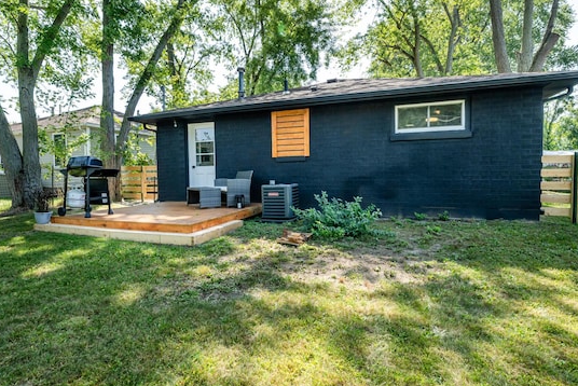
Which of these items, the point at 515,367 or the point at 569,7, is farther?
the point at 569,7

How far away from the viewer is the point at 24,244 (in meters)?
4.18

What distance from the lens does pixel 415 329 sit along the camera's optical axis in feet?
6.90

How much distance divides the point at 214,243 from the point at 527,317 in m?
3.43

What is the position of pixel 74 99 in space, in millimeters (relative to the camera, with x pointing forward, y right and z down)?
(8370, -6472, -2815)

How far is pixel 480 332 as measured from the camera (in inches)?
82.3

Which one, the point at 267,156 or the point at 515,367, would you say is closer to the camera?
the point at 515,367

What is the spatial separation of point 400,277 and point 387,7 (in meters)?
14.8

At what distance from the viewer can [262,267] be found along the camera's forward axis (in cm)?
330

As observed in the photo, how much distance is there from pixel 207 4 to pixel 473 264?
15.2 m

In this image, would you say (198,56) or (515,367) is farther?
(198,56)

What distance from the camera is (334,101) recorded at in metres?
6.04

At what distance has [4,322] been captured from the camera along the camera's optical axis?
209 cm

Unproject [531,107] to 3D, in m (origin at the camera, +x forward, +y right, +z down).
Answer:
(5.38, 4.21, -1.51)

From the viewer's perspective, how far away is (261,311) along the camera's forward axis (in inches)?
91.5

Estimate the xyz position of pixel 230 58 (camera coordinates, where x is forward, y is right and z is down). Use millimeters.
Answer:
(16005, -3332, -7529)

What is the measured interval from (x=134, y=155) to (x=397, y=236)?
36.6ft

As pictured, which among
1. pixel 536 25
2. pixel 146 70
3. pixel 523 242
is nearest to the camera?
pixel 523 242

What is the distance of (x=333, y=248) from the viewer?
13.2 feet

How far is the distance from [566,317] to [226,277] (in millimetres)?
2738

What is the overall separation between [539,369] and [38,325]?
3206 millimetres

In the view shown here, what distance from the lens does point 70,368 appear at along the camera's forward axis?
1625 millimetres

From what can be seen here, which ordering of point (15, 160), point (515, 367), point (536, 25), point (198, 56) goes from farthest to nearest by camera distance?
1. point (536, 25)
2. point (198, 56)
3. point (15, 160)
4. point (515, 367)
